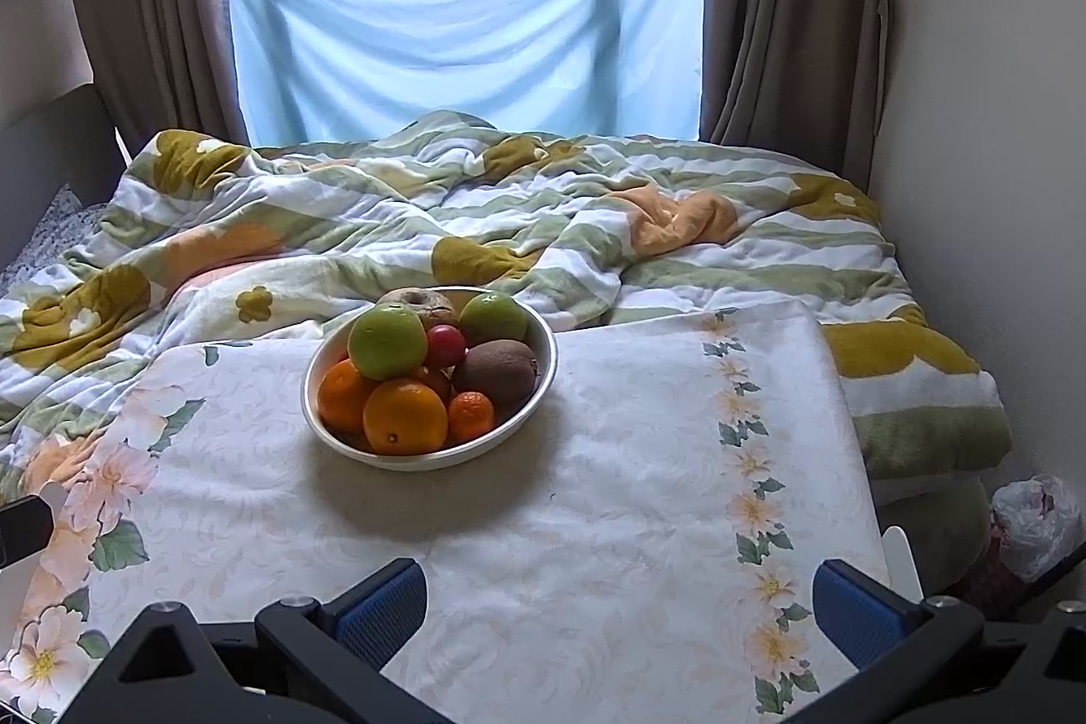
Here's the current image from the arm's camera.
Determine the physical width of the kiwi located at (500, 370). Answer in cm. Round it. Approx. 5 cm
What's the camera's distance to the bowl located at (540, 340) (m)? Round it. Approx. 0.46 m
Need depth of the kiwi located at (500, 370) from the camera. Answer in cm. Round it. Approx. 42 cm
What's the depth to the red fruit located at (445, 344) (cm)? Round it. Approx. 41 cm
